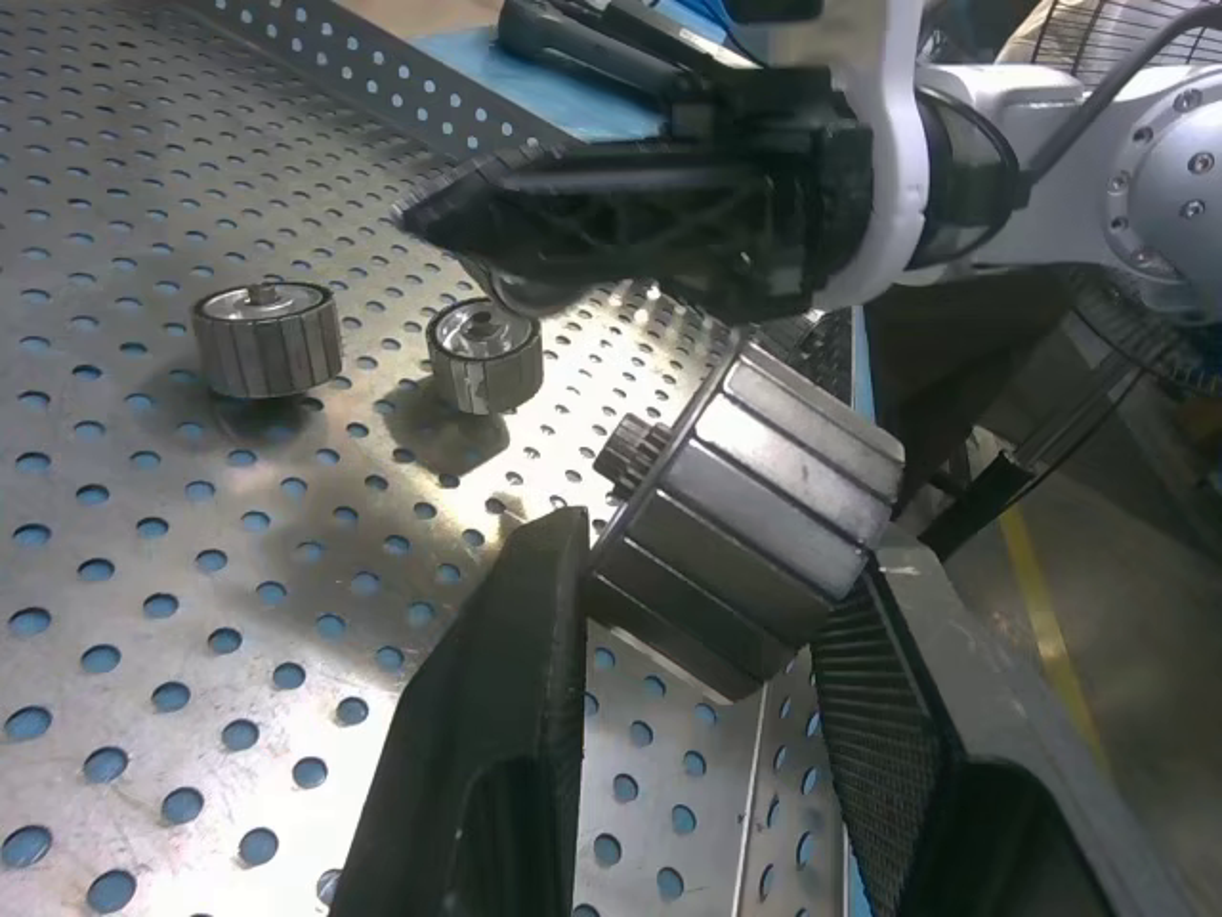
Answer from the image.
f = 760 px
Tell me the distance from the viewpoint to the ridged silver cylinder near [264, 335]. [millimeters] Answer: 180
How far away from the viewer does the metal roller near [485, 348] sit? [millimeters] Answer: 220
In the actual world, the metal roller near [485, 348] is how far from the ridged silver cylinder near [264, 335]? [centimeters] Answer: 6.2
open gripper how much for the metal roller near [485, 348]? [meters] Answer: 0.033
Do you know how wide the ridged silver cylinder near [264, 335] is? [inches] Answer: 1.3
